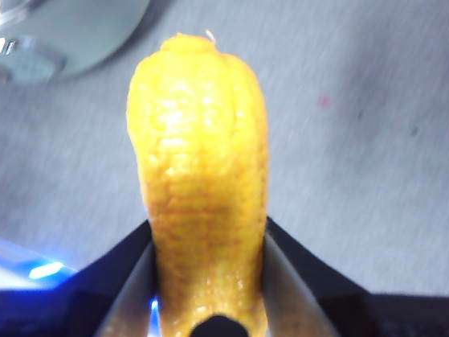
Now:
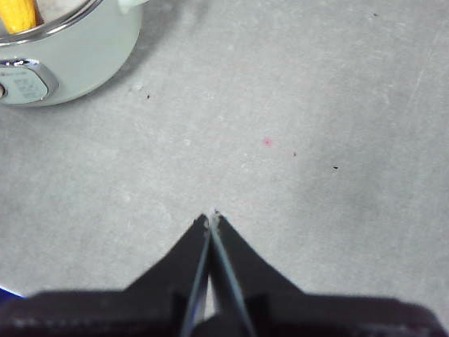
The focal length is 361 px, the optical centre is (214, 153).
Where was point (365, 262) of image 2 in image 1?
[441, 248]
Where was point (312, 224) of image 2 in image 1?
[375, 203]
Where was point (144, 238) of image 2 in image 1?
hidden
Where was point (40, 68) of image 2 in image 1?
[39, 45]
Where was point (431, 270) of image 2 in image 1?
out of view
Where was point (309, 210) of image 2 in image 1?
[373, 185]
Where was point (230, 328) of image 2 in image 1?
on the gripper
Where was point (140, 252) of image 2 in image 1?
hidden
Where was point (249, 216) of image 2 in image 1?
[298, 194]
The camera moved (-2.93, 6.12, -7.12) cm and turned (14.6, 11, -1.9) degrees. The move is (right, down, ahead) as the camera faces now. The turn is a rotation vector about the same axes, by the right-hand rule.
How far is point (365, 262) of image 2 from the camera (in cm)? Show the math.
Same point in image 1: (441, 248)
Lens distortion: small
With the camera's turn undone = (441, 248) rotated by (-14.6, -11, 1.9) degrees = (366, 347)
Shift in y = 347 - 262 = 85 px
Pixels from centre = 347 - 153 = 194 px
Depth = (focal length × move down - pixels from centre × move ahead) / shift = (361 × 6.12 - 194 × (-7.12)) / 85 = (2209.32 - (-1381.28)) / 85 = 3590.6 / 85 = 42.2 cm
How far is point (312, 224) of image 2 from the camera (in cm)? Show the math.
Same point in image 1: (375, 203)
Lens distortion: small
With the camera's turn undone = (375, 203) rotated by (-14.6, -11, 1.9) degrees = (302, 300)
Shift in y = 300 - 224 = 76 px
Pixels from centre = 300 - 153 = 147 px
Depth = (focal length × move down - pixels from centre × move ahead) / shift = (361 × 6.12 - 147 × (-7.12)) / 76 = (2209.32 - (-1046.64)) / 76 = 3255.96 / 76 = 42.8 cm
